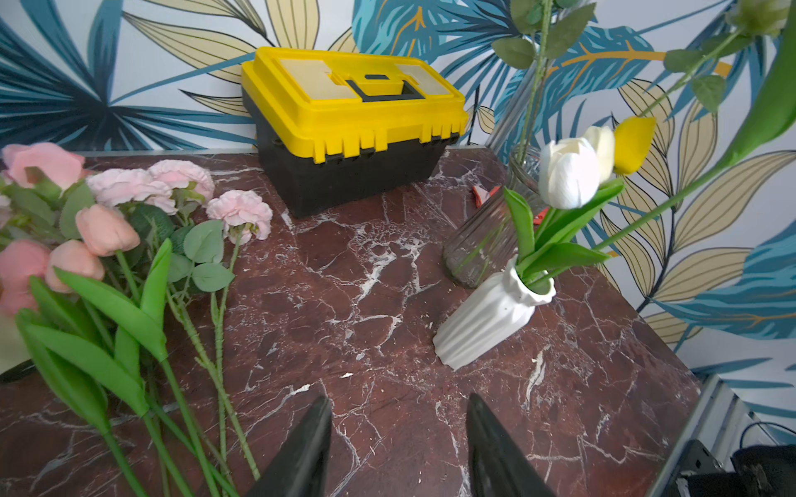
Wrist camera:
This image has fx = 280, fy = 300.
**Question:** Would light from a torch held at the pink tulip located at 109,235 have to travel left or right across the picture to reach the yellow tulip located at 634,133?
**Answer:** right

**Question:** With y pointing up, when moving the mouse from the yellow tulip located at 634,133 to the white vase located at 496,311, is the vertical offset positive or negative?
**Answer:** negative

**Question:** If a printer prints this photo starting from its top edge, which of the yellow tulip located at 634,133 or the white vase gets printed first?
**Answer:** the yellow tulip

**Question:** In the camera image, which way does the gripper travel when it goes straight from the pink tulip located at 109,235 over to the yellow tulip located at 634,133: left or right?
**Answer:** right

